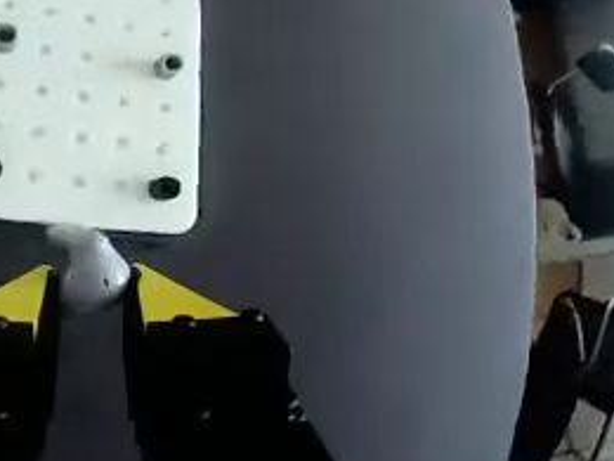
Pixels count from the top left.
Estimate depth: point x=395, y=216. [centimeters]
Somewhere near 33.2 centimeters.
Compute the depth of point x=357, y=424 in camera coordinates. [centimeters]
Around 31.3 centimeters.
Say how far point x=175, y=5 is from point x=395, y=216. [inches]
Best guess: 7.6 inches.
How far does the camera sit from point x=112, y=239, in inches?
Somewhere near 8.5 inches.
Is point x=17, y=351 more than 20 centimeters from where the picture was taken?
nope
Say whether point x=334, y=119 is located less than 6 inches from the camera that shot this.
nope
